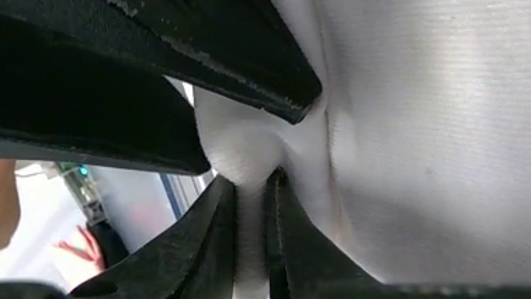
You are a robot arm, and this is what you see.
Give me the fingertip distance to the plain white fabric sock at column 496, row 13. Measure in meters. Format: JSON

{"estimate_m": 0.081}

